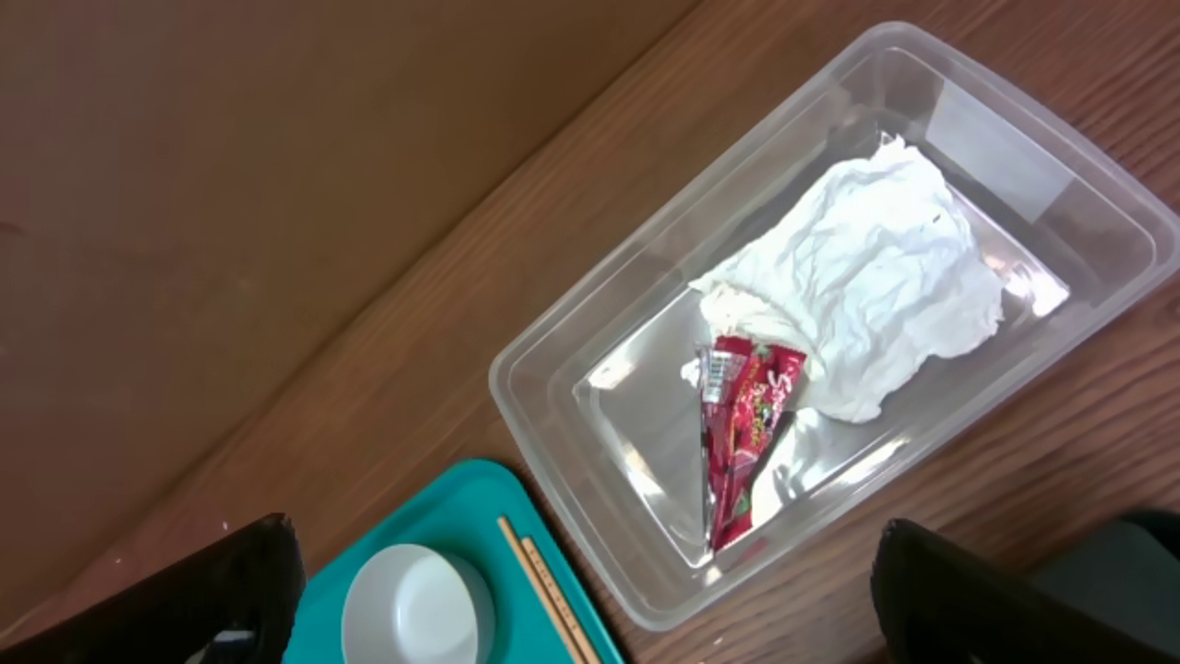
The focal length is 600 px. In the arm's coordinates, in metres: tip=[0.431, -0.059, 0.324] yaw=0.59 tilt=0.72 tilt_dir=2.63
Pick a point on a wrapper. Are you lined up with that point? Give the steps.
Wrapper: pixel (749, 425)
Going straight down, the gripper lands at: (775, 475)
Offset right in the image ~ -0.009 m
Offset up in the image ~ 0.031 m
Image right, in the arm's axes = (cos(yaw), sin(yaw)) = (cos(0.59), sin(0.59)) = (0.831, 0.556)
Image up, in the arm's axes = (-sin(yaw), cos(yaw)) = (-0.556, 0.831)
Move = offset right * image right + offset up * image up = -0.009 * (0.831, 0.556) + 0.031 * (-0.556, 0.831) = (-0.025, 0.021) m
Goal = tip + move = (0.431, -0.059) + (-0.025, 0.021) = (0.406, -0.038) m
Length of the move = sqrt((-0.025)**2 + 0.021**2) = 0.033 m
Lined up (within 0.02 m)? 0.033 >= 0.02, so no
